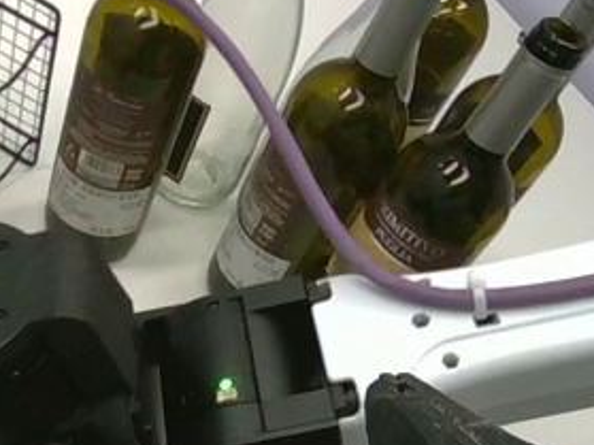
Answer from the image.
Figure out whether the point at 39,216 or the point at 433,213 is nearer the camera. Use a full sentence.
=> Between the point at 39,216 and the point at 433,213, the nearer to the camera turns out to be the point at 433,213.
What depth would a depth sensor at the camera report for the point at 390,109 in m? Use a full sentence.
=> Relative to the camera, the point at 390,109 sits at a depth of 0.502 m.
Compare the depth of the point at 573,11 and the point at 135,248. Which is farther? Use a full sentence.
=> Of the point at 573,11 and the point at 135,248, the one with the larger depth is the point at 135,248.
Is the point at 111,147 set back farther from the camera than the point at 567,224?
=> No.
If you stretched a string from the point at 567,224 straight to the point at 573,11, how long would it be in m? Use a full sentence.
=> Between the point at 567,224 and the point at 573,11, the distance is 0.377 m.
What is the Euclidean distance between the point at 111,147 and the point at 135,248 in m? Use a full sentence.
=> The straight-line distance between the point at 111,147 and the point at 135,248 is 0.128 m.
